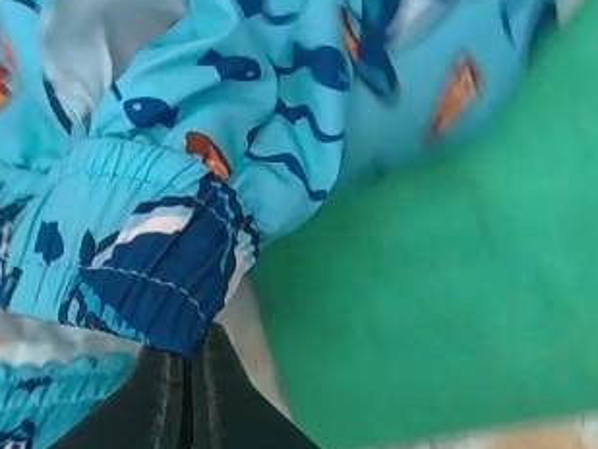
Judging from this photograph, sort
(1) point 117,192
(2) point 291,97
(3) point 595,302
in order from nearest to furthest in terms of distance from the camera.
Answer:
1. (1) point 117,192
2. (2) point 291,97
3. (3) point 595,302

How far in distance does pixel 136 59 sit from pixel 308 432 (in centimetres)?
15.1

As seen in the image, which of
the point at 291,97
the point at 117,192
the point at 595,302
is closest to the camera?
the point at 117,192

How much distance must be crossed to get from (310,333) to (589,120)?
106mm

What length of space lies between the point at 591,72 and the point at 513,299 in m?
0.069

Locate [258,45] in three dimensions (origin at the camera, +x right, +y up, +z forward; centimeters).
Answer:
(-0.9, 3.8, 16.3)

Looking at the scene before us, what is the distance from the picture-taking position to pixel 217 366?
0.114m

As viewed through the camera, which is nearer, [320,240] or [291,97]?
[291,97]

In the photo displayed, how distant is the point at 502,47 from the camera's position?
0.206 meters

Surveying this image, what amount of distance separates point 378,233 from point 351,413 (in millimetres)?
61

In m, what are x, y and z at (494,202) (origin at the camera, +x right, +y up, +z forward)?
(0.057, 0.006, 0.236)

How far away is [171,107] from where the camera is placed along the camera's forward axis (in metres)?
0.151

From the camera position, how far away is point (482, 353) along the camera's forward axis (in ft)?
0.792

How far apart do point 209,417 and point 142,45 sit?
96 mm

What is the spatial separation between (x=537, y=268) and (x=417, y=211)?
0.038 meters

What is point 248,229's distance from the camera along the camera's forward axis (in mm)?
152

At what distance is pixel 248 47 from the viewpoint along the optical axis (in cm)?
16.0

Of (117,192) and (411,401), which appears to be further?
(411,401)

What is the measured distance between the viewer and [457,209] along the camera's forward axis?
238 millimetres

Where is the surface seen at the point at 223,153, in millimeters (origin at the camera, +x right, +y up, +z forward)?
(-15, 14, 152)

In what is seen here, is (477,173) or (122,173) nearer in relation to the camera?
(122,173)

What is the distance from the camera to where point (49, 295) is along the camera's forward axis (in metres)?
0.144

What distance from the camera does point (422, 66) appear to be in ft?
0.653
